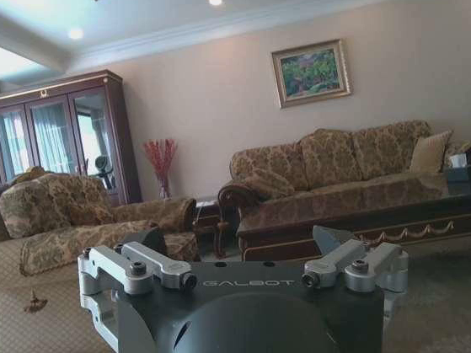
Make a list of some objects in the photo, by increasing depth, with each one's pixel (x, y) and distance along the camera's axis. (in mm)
1. beige throw pillow: [428, 152], 2902 mm
2. beige throw pillow: [267, 184], 2918 mm
3. wooden side table: [209, 215], 2933 mm
4. glass vase: [164, 191], 3617 mm
5. gold framed painting: [315, 72], 3621 mm
6. red dried flower: [160, 153], 3704 mm

